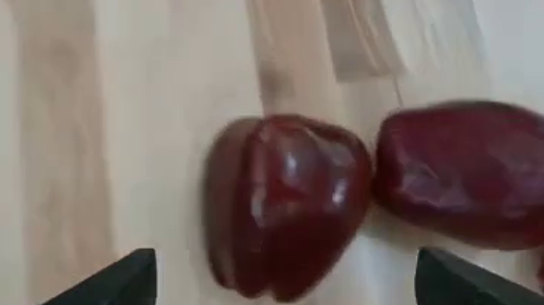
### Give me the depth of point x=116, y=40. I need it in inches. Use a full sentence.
The distance from the camera to point x=116, y=40 is 10.9 in.

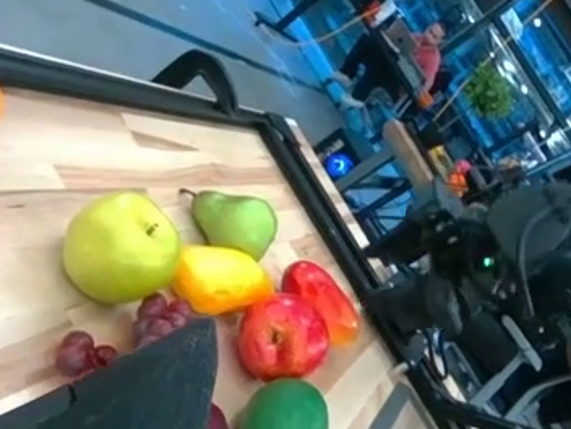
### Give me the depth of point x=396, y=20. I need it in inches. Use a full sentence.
The distance from the camera to point x=396, y=20 is 161.7 in.

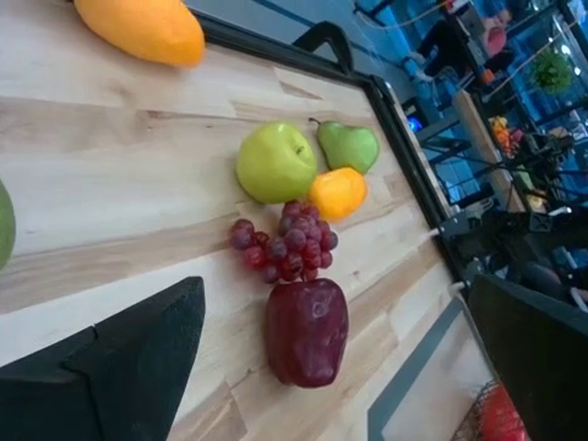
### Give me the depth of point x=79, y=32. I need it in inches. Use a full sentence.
The distance from the camera to point x=79, y=32 is 12.3 in.

